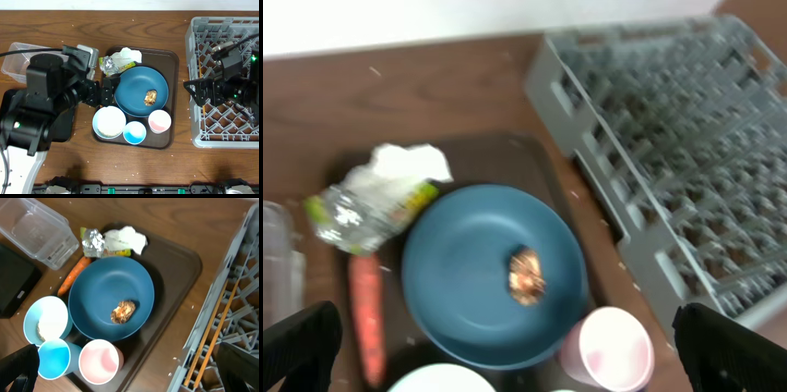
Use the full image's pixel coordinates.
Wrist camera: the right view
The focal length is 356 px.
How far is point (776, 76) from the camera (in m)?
0.68
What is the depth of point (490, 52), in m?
0.62
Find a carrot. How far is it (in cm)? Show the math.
Pixel: (365, 316)
Edges: (352, 321), (383, 319)
Apparent size = √((383 - 352)² + (321 - 319)²) = 31 px
Actual size ≈ 2.9 cm
Distance = focal length · actual size / apparent size = 356 · 2.9 / 31 = 33.3 cm
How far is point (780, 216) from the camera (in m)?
0.59
